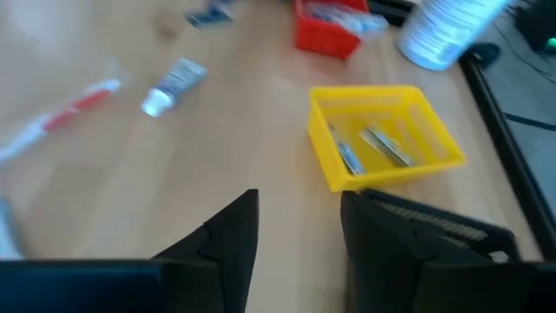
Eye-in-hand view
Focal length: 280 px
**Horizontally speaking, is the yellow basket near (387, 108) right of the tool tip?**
yep

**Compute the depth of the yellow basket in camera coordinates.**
35.8 cm

